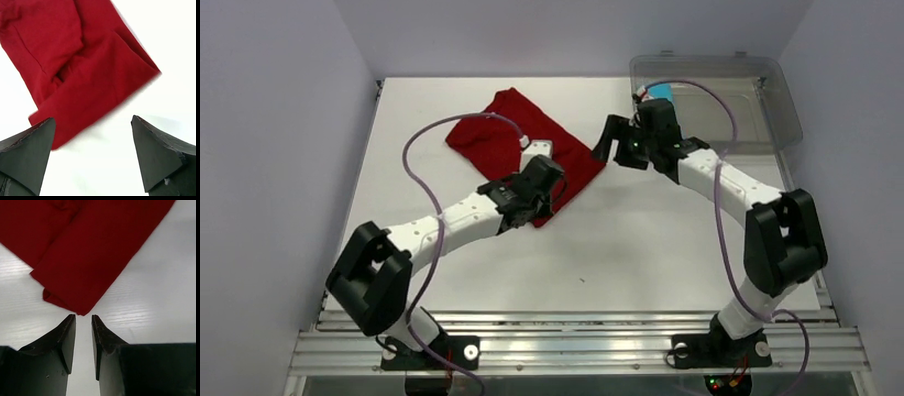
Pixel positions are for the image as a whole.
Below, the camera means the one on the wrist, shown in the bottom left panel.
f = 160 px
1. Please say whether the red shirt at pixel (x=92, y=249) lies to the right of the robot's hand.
Yes
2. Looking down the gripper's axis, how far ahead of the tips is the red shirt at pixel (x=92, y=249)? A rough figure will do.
Approx. 4in.
